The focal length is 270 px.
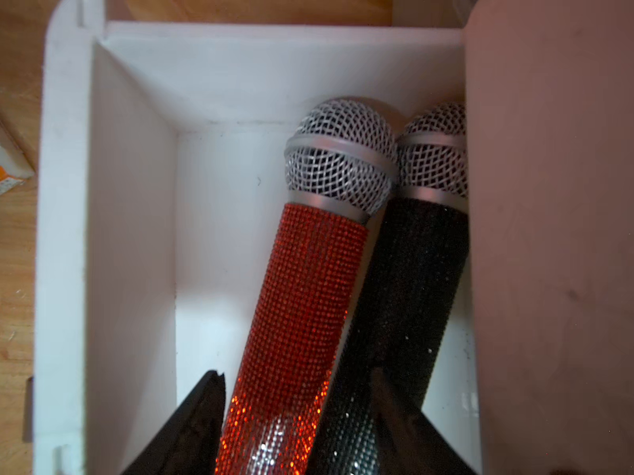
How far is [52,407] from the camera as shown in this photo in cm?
7.2

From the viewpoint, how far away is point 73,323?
0.074 m

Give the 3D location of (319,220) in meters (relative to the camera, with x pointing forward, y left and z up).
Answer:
(0.098, 0.000, 0.006)

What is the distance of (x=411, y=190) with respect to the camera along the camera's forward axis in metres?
0.112

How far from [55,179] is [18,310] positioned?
20.4cm

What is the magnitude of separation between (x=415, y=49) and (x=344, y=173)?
46 mm

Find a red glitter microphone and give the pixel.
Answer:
(306, 288)

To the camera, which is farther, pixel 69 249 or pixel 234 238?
pixel 234 238

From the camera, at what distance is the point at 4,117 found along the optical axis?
0.621ft

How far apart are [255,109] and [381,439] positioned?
133 mm

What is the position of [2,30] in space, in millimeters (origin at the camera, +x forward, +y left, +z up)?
(190, 251, 154)

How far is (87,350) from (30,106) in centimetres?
23.7

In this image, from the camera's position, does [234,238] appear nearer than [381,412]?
No

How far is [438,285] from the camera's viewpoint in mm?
109

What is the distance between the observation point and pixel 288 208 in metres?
0.104

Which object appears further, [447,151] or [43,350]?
[447,151]

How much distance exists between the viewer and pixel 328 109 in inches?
4.07

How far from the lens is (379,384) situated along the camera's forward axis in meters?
0.090
